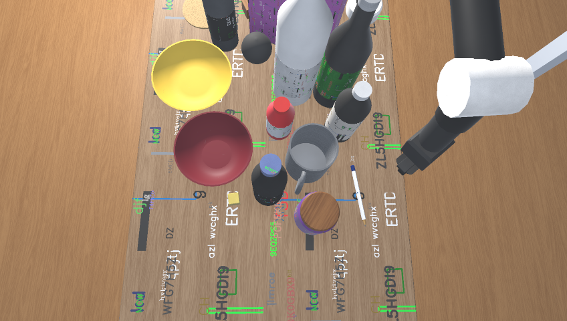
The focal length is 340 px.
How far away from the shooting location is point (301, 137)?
26.41 inches

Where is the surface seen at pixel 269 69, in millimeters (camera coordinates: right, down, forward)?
(-31, -204, 757)

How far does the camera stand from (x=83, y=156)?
4.963 ft

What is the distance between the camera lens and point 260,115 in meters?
0.729

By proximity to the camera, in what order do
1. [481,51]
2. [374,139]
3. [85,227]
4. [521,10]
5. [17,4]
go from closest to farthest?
1. [481,51]
2. [374,139]
3. [85,227]
4. [17,4]
5. [521,10]

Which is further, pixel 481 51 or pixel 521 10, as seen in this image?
pixel 521 10

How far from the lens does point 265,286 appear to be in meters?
0.642

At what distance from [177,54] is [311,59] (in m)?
0.332

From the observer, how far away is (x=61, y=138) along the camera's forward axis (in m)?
1.528

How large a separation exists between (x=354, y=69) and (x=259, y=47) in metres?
0.222

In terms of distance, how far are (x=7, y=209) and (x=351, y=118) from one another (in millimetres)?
1574

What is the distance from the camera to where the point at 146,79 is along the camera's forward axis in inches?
28.89

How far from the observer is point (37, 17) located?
1.673 meters

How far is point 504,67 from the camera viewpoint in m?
0.335

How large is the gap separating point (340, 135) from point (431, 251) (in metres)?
1.083

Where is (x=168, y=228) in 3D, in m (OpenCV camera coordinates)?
(-0.225, 0.133, 0.658)

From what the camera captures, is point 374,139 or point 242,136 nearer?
point 242,136
